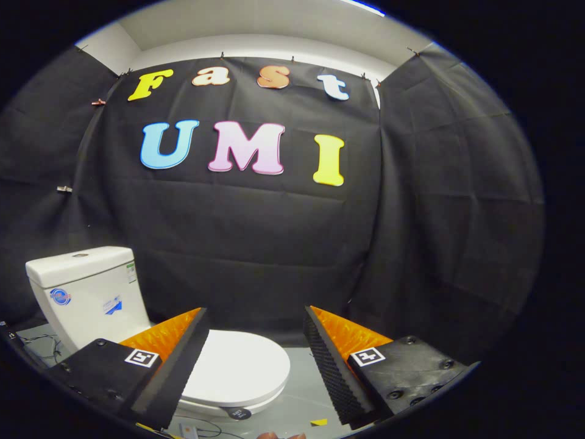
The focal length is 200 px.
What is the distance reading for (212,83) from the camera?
861 mm

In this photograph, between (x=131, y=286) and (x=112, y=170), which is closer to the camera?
(x=131, y=286)

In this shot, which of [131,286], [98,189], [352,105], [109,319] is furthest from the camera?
[352,105]

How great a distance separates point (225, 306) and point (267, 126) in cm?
106.3

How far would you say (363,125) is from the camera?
1041 mm

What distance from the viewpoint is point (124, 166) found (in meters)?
0.741

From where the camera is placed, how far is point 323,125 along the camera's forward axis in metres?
0.985

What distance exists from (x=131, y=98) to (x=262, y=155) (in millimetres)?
1060

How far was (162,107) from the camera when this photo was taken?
0.791 metres

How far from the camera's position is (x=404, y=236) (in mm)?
848

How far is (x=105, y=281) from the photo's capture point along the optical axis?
314 millimetres

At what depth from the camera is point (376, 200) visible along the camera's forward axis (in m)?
1.032

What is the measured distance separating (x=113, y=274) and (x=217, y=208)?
22.23 inches

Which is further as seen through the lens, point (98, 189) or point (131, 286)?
point (98, 189)

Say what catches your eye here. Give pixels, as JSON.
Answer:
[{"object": "tank", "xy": [86, 292]}, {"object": "closed toilet lid", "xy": [236, 369]}]

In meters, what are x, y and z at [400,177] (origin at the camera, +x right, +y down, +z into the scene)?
(0.575, -0.255, 0.925)

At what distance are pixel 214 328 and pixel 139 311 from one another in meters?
0.540

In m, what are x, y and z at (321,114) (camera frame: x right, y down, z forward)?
(0.190, -0.679, 0.988)
